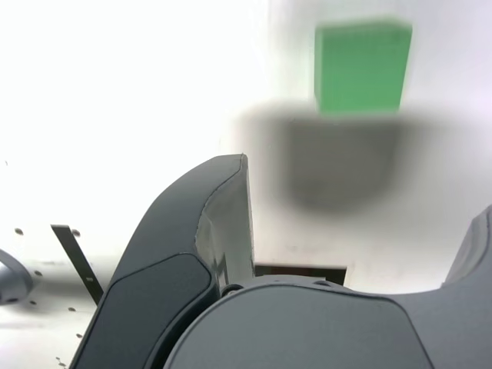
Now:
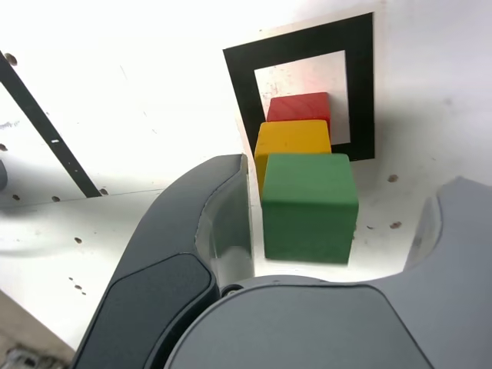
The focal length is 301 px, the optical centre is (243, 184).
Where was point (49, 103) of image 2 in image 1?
[96, 259]
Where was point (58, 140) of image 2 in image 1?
[93, 279]
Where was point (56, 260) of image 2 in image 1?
[50, 345]
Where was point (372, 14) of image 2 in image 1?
[346, 267]
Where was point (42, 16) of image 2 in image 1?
[114, 219]
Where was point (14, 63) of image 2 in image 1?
[78, 235]
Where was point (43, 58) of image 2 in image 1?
[103, 237]
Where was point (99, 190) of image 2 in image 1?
hidden
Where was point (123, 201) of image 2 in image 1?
hidden
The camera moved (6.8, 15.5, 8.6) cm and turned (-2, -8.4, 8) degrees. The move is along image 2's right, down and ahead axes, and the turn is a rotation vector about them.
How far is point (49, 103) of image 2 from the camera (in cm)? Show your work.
In image 1: (96, 259)
Lens distortion: small
Without the rotation = (96, 259) rotated by (2, 8.4, -8) degrees = (158, 260)
Shift in y = 260 - 103 = 157 px
Pixels from centre = 260 - 184 = 76 px
Depth = (focal length · move down - pixels from centre · move ahead) / shift = (301 · 15.5 - 76 · 8.6) / 157 = (4665.5 - 653.6) / 157 = 4011.9 / 157 = 25.6 cm
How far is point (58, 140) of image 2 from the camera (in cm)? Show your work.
In image 1: (93, 279)
Lens distortion: small
Without the rotation = (93, 279) rotated by (2, 8.4, -8) degrees = (158, 278)
Shift in y = 278 - 140 = 138 px
Pixels from centre = 278 - 184 = 94 px
Depth = (focal length · move down - pixels from centre · move ahead) / shift = (301 · 15.5 - 94 · 8.6) / 138 = (4665.5 - 808.4) / 138 = 3857.1 / 138 = 27.9 cm
